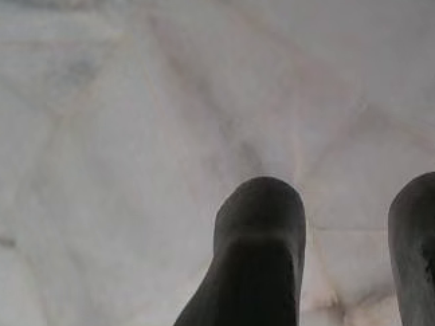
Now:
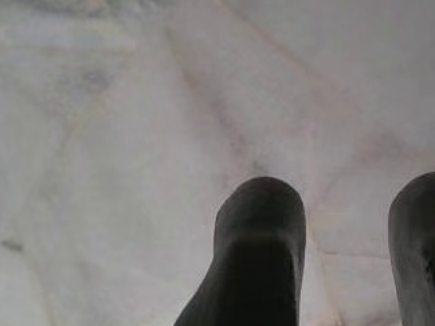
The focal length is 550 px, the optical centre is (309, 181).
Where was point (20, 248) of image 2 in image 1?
[13, 244]
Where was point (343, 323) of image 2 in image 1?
[338, 299]
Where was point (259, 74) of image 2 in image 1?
[244, 56]
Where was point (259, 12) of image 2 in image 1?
out of view
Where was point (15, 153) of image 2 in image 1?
[4, 149]
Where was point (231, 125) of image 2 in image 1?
[218, 108]
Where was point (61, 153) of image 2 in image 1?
[50, 146]
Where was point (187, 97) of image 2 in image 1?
[173, 82]
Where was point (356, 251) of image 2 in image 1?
[348, 225]
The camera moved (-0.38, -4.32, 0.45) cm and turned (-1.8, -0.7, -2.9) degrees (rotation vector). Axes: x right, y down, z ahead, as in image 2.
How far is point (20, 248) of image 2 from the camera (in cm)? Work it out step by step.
Match in image 1: (13, 244)
Lens distortion: small
With the camera's turn undone = (13, 244) rotated by (1.8, 0.7, 2.9) degrees = (20, 211)
Parallax in y = 211 − 248 = -37 px
Pixels from centre = 211 − 181 = 30 px
Depth = (focal length × move down − pixels from centre × move ahead) / parallax = (550 × (-4.32) − 30 × 0.45) / (-37) = (-2376 − 13.5) / (-37) = -2389.5 / (-37) = 64.6 cm
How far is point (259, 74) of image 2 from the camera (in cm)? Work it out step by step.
Match in image 1: (244, 56)
Lens distortion: small
With the camera's turn undone = (244, 56) rotated by (1.8, 0.7, 2.9) degrees = (257, 35)
Parallax in y = 35 − 74 = -39 px
Pixels from centre = 35 − 181 = -146 px
Depth = (focal length × move down − pixels from centre × move ahead) / parallax = (550 × (-4.32) − (-146) × 0.45) / (-39) = (-2376 − (-65.7)) / (-39) = -2310.3 / (-39) = 59.2 cm
